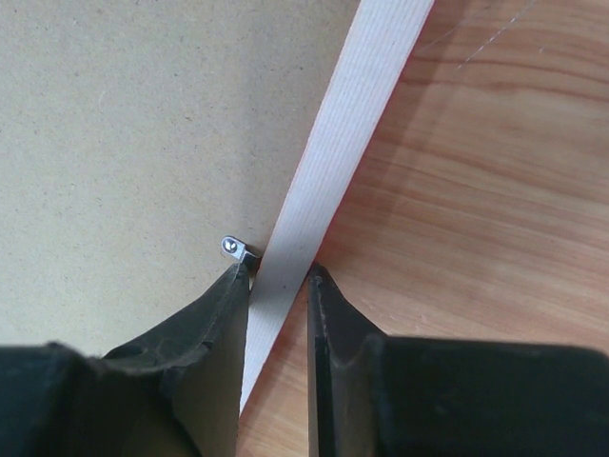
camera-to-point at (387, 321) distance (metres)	0.155
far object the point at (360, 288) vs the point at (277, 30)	point at (360, 288)
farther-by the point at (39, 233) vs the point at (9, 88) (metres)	0.035
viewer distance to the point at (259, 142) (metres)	0.138
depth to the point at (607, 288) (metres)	0.126
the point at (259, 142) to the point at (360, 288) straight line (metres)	0.064
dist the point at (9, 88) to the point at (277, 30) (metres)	0.120
